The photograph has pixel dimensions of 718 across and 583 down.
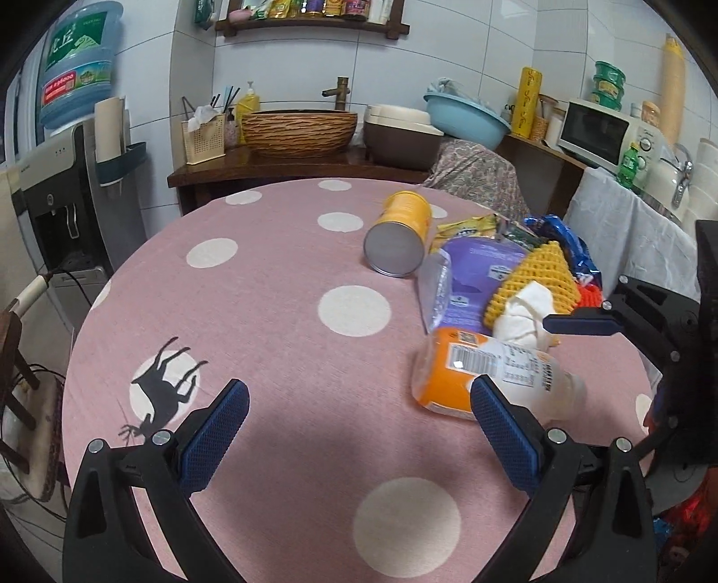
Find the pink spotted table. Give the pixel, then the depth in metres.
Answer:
(278, 314), 0.247 metres

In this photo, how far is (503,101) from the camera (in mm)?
961

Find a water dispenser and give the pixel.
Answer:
[59, 170]

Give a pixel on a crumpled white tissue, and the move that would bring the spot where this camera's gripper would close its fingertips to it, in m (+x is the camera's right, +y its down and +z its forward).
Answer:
(525, 314), offset (0.140, -0.023, 0.072)

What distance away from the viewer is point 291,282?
28.3cm

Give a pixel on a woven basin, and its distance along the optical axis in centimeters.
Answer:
(299, 132), 64.4 centimeters

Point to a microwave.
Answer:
[597, 130]

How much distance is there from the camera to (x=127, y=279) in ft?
0.83

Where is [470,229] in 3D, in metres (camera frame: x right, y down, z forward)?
(0.152, -0.098, 0.350)

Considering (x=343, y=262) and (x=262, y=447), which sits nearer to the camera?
(x=262, y=447)

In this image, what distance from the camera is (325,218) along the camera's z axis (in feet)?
1.33

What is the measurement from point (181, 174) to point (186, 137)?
0.472 ft

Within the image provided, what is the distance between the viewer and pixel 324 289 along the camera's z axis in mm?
281

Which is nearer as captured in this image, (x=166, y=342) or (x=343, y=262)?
(x=166, y=342)

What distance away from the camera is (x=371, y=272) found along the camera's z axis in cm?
31.2

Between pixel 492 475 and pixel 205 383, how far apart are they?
0.737ft

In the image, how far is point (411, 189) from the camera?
0.56 m

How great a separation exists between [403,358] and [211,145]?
0.90 metres

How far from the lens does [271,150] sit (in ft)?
2.26

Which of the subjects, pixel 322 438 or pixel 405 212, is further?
pixel 405 212

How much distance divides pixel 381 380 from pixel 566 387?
146 millimetres

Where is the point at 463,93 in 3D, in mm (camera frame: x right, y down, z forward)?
(359, -721, 709)
